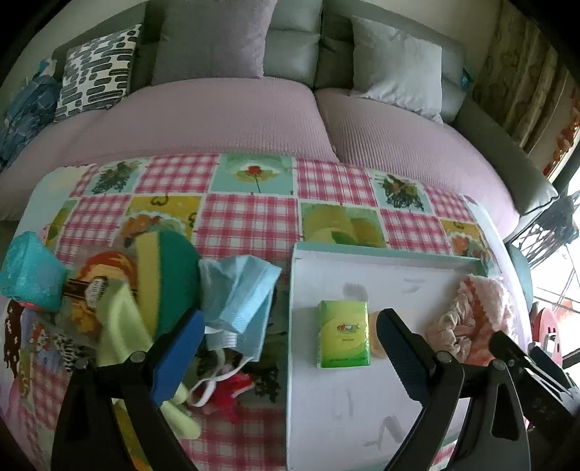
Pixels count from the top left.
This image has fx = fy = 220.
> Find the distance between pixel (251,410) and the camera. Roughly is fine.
Maybe 16 cm.
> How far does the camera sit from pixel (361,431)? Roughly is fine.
15 cm or so.
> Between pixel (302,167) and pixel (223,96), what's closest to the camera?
Pixel (302,167), I think.
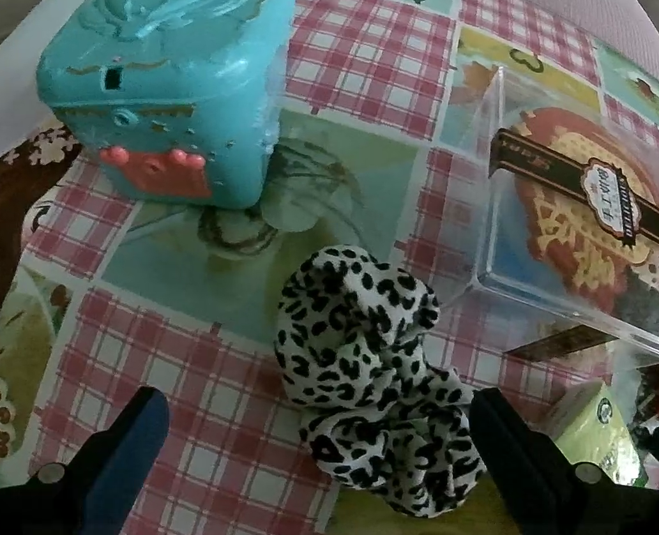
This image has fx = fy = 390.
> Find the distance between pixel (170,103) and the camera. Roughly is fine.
Maybe 9 cm.
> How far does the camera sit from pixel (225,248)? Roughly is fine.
16 cm or so.
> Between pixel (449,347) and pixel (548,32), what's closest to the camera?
Pixel (449,347), I think.
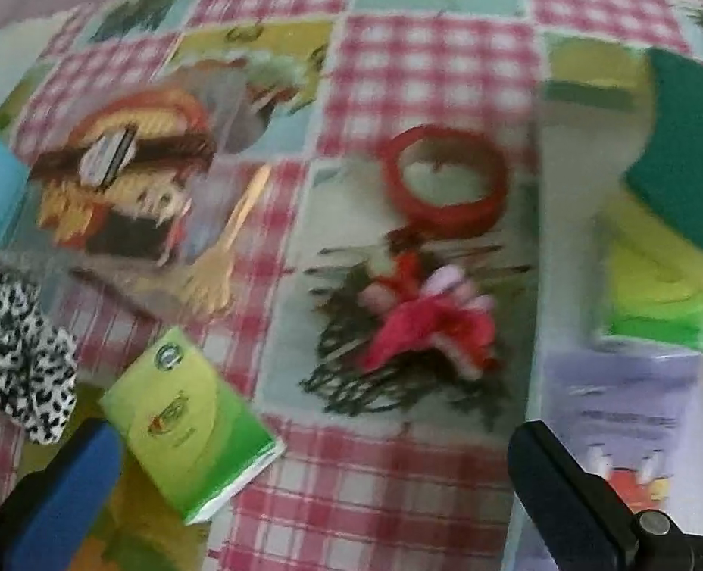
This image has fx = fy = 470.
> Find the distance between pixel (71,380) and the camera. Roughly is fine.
Maybe 17 cm.
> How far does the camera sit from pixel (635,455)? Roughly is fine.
13 cm or so.
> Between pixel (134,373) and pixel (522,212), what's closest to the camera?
Pixel (134,373), I think.
